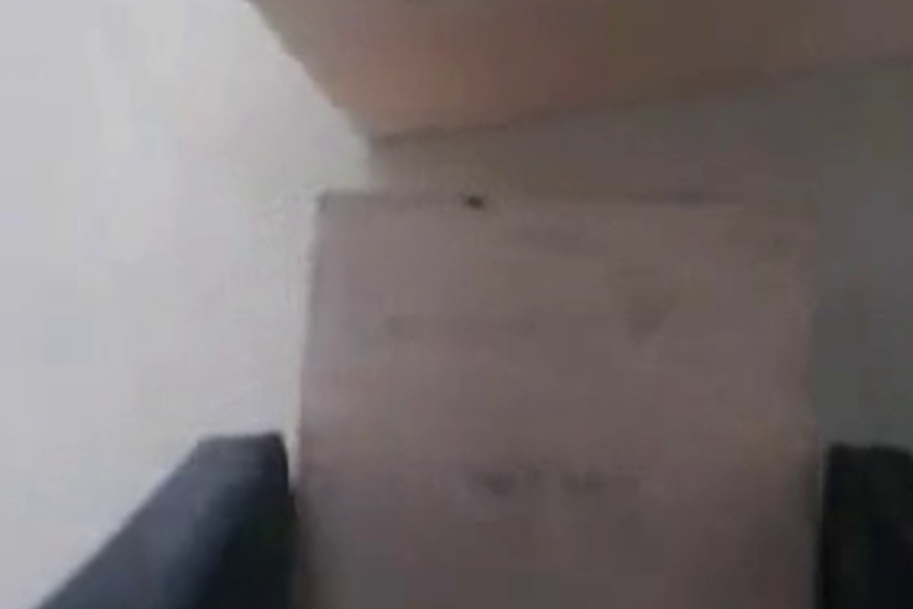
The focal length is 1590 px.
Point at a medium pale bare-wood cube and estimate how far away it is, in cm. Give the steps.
Pixel: (564, 438)
Edge pixels: (299, 451), (817, 461)
Size in the image = sqrt((817 - 299)^2 + (461 - 451)^2) = 518 px
True size: about 3.8 cm
Distance = focal length * true size / size in the image = 1590 * 3.8 / 518 = 11.7 cm
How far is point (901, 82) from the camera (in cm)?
16.4
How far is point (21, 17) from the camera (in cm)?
17.6
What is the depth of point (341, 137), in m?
0.17
